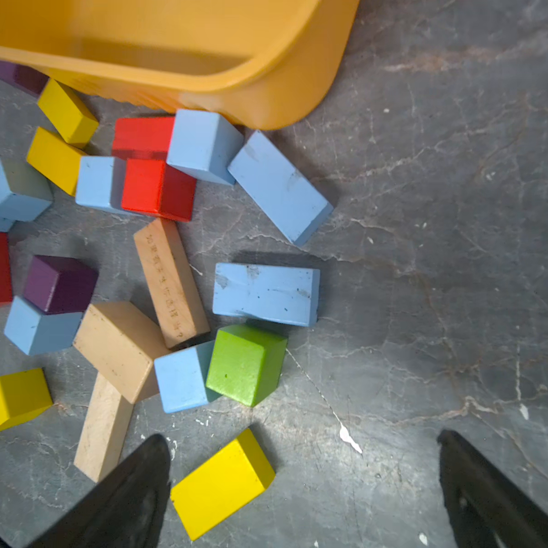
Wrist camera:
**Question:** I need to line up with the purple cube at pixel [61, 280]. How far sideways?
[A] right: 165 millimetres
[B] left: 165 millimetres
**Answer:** B

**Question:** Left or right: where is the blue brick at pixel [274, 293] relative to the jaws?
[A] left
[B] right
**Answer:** A

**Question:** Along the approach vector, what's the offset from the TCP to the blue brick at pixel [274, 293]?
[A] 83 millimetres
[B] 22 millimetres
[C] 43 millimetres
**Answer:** A

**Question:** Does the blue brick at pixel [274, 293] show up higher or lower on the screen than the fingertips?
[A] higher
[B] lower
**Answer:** A

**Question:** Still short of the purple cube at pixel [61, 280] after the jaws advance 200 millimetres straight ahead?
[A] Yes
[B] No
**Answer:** B

